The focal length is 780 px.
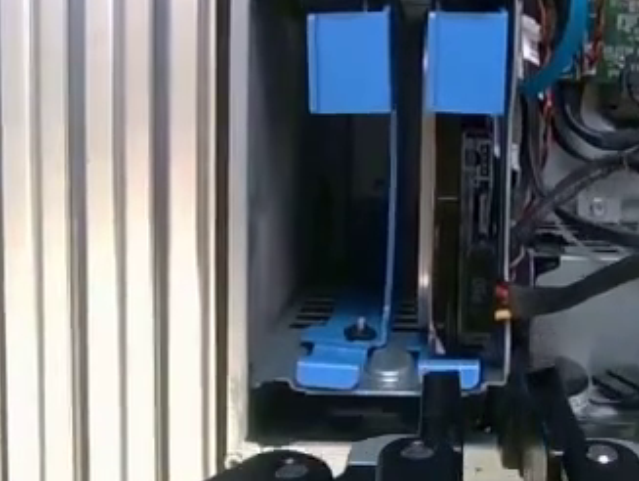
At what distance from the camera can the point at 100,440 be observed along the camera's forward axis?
1.278ft

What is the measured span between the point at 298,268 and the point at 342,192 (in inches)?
2.67

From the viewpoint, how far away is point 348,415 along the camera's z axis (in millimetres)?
211

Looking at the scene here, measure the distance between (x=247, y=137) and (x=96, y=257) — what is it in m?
0.201

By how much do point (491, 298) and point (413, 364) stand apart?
0.105 feet

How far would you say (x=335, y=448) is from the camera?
203mm

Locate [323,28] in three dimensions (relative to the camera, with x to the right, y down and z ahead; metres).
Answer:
(0.001, -0.055, 0.199)

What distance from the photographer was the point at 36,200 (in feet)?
1.232

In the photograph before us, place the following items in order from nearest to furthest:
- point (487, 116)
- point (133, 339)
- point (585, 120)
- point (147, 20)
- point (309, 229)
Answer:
point (487, 116), point (309, 229), point (585, 120), point (147, 20), point (133, 339)

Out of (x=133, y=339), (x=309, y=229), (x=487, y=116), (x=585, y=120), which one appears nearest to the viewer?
(x=487, y=116)

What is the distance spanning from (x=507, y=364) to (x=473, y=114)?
0.068 meters

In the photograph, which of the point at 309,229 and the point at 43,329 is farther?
the point at 43,329

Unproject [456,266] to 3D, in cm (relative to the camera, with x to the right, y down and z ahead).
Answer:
(3.7, 0.7, 20.9)

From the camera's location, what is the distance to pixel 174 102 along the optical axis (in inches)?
14.24

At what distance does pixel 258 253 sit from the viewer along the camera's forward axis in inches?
8.83

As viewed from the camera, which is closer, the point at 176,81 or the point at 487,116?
the point at 487,116

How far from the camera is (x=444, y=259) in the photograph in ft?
0.688

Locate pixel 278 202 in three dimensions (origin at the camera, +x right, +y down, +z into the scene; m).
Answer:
(-0.012, -0.012, 0.244)

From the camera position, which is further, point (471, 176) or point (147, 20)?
point (147, 20)

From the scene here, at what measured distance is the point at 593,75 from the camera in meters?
0.319

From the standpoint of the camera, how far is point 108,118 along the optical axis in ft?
1.201

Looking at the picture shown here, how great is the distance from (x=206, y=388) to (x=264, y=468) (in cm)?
27.5

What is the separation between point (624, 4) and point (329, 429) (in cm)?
22.2
